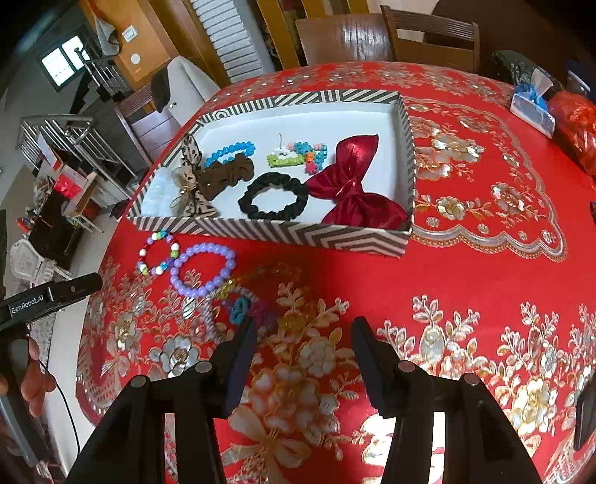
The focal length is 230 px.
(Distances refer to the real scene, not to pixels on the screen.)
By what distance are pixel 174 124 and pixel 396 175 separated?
0.940 meters

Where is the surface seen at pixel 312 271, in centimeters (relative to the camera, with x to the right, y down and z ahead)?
(0.9, 0.6, 17.9)

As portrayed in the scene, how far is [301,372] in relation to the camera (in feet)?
0.488

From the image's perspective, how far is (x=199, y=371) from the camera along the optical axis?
0.240 feet

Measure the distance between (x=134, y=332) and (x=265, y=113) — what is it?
0.351 m

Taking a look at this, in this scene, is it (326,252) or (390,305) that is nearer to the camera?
(390,305)

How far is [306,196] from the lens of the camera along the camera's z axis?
196mm

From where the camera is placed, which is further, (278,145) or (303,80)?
(303,80)

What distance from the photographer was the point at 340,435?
12.2 centimetres

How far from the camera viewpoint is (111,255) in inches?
10.89

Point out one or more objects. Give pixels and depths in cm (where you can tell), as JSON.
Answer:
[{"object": "black scrunchie", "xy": [274, 199], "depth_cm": 22.0}, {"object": "leopard-print bow", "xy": [192, 179], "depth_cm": 24.5}, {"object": "blue bead bracelet", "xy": [229, 151]}, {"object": "brown scrunchie", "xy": [229, 173], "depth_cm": 23.9}, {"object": "dark red satin bow", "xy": [350, 186], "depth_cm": 17.5}]

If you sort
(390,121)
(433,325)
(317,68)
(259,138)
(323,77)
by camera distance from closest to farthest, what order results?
(433,325) → (390,121) → (259,138) → (323,77) → (317,68)

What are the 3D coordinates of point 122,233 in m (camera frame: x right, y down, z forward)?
(-0.289, -0.049, 0.289)

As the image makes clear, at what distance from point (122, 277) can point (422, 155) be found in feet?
1.312

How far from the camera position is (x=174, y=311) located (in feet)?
0.646

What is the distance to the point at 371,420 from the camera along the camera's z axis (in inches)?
4.82

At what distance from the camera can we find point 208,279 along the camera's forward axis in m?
0.202

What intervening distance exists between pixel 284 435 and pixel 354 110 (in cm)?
36.8
